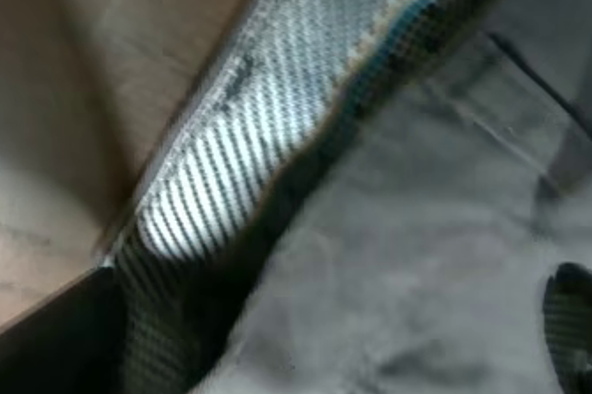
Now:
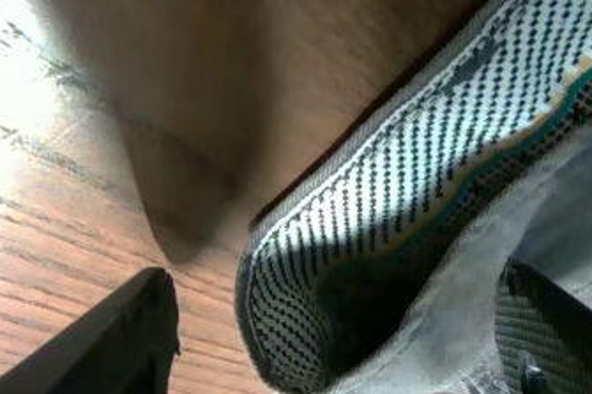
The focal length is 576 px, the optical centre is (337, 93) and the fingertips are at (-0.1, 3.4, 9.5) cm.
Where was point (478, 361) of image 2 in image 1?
[342, 370]
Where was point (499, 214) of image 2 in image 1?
[305, 227]
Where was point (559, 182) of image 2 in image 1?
[355, 189]
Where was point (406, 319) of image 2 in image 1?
[228, 344]
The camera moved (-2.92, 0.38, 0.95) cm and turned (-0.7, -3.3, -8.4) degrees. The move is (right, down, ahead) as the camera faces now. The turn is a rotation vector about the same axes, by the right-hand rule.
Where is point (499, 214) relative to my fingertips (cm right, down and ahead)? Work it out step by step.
In image 1: (305, 227)
Lens distortion: small
With the camera's turn undone = (305, 227) rotated by (0.7, 3.3, 8.4) degrees = (320, 216)
Parallax in x = 320 - 499 = -179 px
Pixels from centre = 320 - 337 = -17 px
Depth = (focal length × move right - pixels from centre × move ahead) / parallax = (576 × (-2.92) - (-17) × 0.95) / (-179) = (-1681.92 - (-16.15)) / (-179) = -1665.77 / (-179) = 9.3 cm
Right of the camera = (x - centre x) × depth / focal length = (499 - 337) × 9.3 / 576 = 2.6 cm
Down from the camera = (y - centre y) × depth / focal length = (214 - 93) × 9.3 / 576 = 2.0 cm
From the fingertips = (right, down, depth) - fingertips = (2.6, 2.0, 9.3) - (-0.1, 3.4, 9.5) = (2.7, -1.4, -0.2) cm
Between the fingers? maybe
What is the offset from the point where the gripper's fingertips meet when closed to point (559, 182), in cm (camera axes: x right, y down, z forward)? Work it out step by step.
In image 1: (355, 189)
Lens distortion: small
With the camera's turn undone = (355, 189) rotated by (0.7, 3.3, 8.4) degrees = (374, 186)
Parallax in x = 374 - 559 = -185 px
Pixels from centre = 374 - 337 = 37 px
Depth = (focal length × move right - pixels from centre × move ahead) / parallax = (576 × (-2.92) - 37 × 0.95) / (-185) = (-1681.92 - 35.15) / (-185) = -1717.07 / (-185) = 9.3 cm
Right of the camera = (x - centre x) × depth / focal length = (559 - 337) × 9.3 / 576 = 3.6 cm
Down from the camera = (y - centre y) × depth / focal length = (182 - 93) × 9.3 / 576 = 1.4 cm
From the fingertips = (right, down, depth) - fingertips = (3.6, 1.4, 9.3) - (-0.1, 3.4, 9.5) = (3.7, -2.0, -0.2) cm
Between the fingers? no
